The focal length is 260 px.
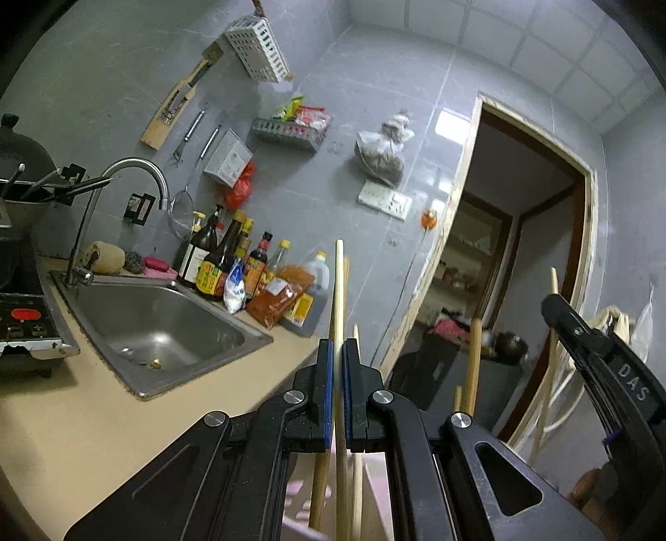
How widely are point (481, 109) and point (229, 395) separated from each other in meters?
1.294

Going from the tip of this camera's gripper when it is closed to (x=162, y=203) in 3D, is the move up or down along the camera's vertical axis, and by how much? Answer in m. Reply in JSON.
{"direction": "up", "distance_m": 0.170}

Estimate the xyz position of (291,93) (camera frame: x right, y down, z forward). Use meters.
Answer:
(-0.186, -0.805, 0.868)

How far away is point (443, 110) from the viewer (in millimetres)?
797

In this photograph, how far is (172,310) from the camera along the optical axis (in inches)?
22.75

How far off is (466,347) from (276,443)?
1334 mm

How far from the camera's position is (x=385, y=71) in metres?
0.834

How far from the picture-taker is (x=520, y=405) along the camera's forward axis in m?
0.802

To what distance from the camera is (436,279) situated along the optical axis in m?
2.017

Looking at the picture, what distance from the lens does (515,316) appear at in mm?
1411

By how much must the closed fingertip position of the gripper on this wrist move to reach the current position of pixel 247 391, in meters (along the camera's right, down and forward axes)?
(-0.125, 0.125, 0.199)

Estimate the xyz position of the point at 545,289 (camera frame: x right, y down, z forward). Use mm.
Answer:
(1268, 47, 1149)

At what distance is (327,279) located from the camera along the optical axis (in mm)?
756

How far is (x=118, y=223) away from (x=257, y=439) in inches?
26.57

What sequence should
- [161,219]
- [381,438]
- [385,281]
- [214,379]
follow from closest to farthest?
1. [381,438]
2. [214,379]
3. [161,219]
4. [385,281]

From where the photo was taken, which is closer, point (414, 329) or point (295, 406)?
point (295, 406)

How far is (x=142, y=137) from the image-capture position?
40.2cm

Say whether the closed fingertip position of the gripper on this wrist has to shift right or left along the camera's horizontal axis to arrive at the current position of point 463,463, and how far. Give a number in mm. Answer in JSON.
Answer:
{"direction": "right", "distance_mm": 35}

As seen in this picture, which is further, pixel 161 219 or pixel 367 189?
pixel 367 189

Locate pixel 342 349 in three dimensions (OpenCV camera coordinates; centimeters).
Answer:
(0.4, 3.3, 12.1)

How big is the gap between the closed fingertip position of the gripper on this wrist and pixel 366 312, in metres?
0.686

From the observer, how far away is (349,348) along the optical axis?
115mm

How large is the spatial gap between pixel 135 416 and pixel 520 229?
7.923 ft

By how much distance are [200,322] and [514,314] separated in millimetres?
1797

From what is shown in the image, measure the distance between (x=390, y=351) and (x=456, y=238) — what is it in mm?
1593

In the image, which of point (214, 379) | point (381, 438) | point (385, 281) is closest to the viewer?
point (381, 438)
